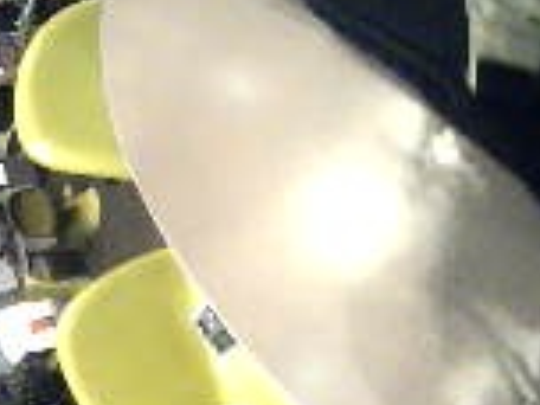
more remote of the point at (456, 165) and the point at (8, 381): the point at (8, 381)
closer: the point at (8, 396) or the point at (243, 392): the point at (243, 392)
viewer distance to the point at (420, 186): 0.098 m
the point at (122, 310) distance from viewpoint: 0.552 m
straight-line distance the point at (122, 310) to the point at (8, 396): 3.527 m
lens-to-point at (90, 254) distance: 2.556 m
